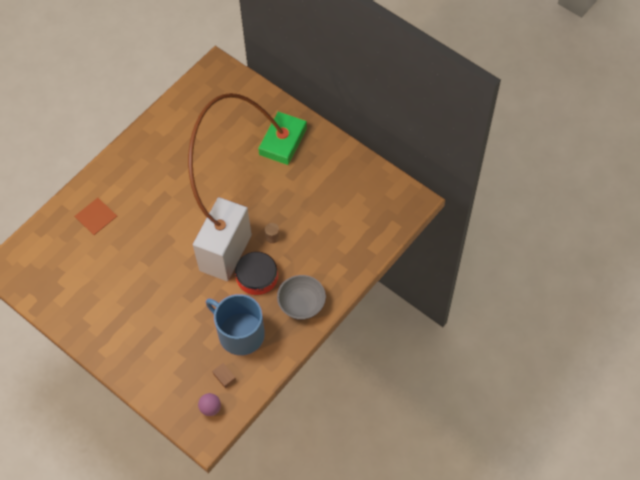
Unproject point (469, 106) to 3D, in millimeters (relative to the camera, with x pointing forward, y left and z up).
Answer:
(2137, -296, 264)

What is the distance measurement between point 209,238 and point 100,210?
0.301 meters

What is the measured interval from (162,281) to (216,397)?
0.289 m

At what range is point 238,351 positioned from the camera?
6.845 feet

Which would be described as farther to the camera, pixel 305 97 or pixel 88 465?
pixel 88 465

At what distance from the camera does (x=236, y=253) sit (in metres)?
2.167

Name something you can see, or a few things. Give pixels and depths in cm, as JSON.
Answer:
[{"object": "bowl", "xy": [301, 296], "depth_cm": 215.8}, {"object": "tile", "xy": [95, 216], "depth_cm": 225.2}]

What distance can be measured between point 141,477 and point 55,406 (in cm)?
31.9

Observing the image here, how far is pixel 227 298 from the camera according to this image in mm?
2067

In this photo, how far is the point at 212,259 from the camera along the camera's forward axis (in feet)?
6.932

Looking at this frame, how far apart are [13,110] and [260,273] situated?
159.3cm

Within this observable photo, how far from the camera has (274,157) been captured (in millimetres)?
2299

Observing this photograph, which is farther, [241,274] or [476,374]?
[476,374]

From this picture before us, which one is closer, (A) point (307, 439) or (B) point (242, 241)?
(B) point (242, 241)

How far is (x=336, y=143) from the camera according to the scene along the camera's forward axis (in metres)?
2.331

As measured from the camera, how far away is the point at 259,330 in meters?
2.057

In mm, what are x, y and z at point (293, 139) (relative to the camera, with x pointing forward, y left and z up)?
(2301, 56, 214)

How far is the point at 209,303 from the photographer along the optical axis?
208.4 centimetres
